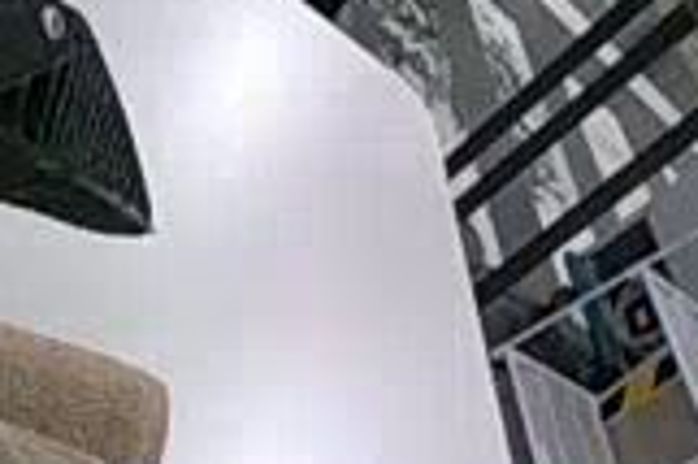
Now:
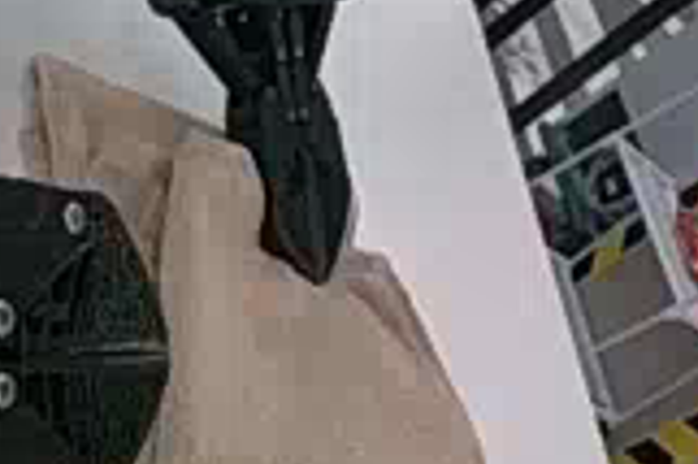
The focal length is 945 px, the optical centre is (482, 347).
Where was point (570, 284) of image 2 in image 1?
[598, 422]
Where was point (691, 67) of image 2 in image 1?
out of view
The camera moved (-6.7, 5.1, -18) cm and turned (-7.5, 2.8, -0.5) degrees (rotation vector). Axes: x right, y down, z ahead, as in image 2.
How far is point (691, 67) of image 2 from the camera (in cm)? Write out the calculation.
Same point in image 1: out of view, so can't triangulate
Depth ≈ 281.6 cm
